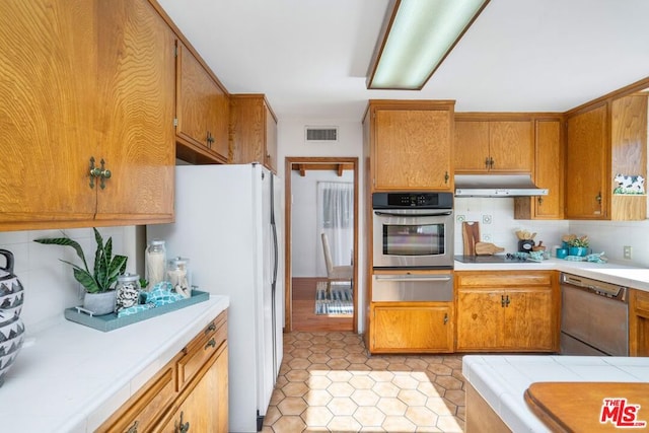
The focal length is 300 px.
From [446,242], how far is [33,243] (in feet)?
9.09

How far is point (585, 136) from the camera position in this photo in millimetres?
2775

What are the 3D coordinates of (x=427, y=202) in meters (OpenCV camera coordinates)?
(0.94, -0.13, 2.73)

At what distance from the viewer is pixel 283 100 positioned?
2.75 metres

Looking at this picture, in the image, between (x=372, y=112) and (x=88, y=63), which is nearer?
(x=88, y=63)

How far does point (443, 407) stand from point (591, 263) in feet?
6.43

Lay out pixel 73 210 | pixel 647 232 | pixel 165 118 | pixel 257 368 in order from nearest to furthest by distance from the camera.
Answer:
pixel 73 210
pixel 165 118
pixel 257 368
pixel 647 232

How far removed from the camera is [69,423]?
2.21 feet

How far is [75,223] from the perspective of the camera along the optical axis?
1.00 metres

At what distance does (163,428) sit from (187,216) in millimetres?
1092

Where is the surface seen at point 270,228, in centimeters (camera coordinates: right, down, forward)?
(-37, 8, 204)

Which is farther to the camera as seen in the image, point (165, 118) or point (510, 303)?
point (510, 303)

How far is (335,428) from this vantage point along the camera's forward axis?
6.18ft

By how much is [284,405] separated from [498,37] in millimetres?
2726

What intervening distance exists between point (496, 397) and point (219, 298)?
138cm

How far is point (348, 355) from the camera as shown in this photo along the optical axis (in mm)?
2844

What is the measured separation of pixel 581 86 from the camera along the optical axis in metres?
2.41

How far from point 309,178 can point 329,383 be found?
448 centimetres

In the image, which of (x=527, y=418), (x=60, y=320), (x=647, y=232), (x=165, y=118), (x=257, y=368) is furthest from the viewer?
(x=647, y=232)

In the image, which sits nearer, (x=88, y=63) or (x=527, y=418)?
(x=527, y=418)

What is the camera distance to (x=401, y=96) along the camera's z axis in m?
2.64

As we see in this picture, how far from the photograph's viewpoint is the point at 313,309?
165 inches

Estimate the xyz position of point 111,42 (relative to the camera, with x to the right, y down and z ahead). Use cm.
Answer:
(-82, -67, 115)
